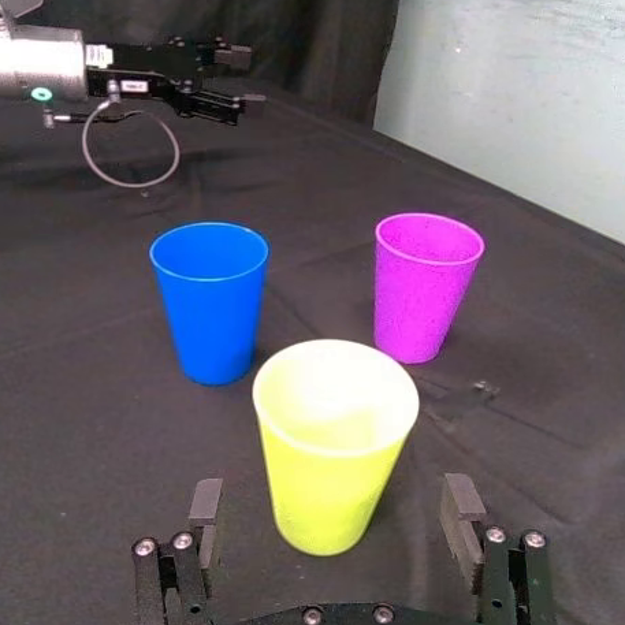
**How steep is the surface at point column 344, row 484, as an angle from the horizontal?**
81 deg

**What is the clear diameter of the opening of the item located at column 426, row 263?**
6.1 centimetres

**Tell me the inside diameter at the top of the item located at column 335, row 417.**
5.8 centimetres

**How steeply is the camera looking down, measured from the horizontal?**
36 deg

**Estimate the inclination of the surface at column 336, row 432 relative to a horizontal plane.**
72 deg

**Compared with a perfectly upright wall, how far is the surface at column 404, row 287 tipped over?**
8 deg

